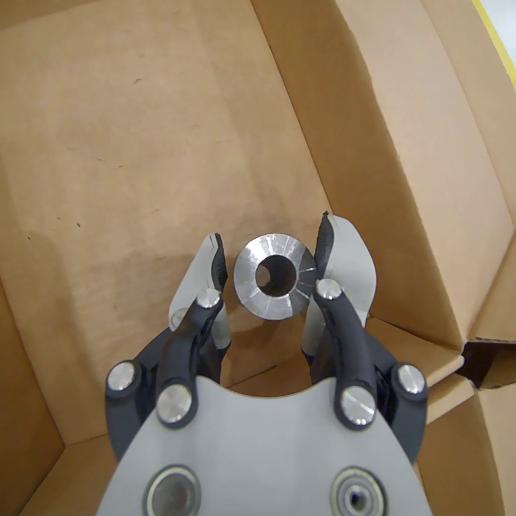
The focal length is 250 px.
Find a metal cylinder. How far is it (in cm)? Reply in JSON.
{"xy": [286, 293], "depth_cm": 10.7}
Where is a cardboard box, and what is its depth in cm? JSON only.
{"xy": [134, 118], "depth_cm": 15.0}
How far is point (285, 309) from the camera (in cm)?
10.5
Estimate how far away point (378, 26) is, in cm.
12.6
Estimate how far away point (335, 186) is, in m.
0.16
